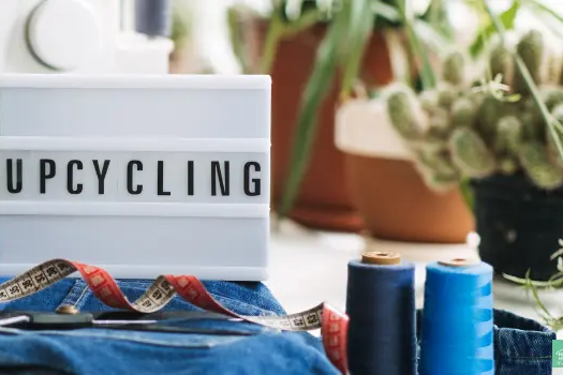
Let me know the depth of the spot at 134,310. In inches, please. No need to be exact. About 45 inches.
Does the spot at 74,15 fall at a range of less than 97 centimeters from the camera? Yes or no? No.
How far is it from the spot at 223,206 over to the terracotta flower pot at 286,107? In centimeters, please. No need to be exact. About 74 centimeters.
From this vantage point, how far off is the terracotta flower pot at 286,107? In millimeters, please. About 1963 millimeters.
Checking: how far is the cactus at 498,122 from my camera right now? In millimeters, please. About 1454 millimeters.
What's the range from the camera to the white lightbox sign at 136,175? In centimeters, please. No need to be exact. About 125 centimeters.
